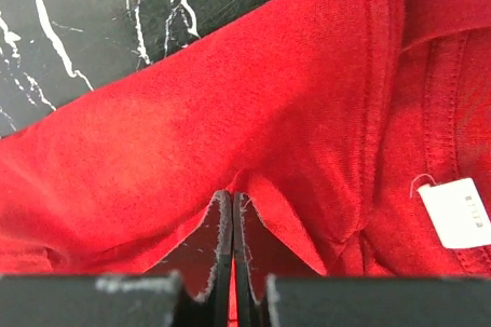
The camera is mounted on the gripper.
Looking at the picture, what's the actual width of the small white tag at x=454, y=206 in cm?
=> 1.9 cm
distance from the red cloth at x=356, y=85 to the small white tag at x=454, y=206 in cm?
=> 5.7 cm
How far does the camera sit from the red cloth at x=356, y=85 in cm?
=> 15.4 cm
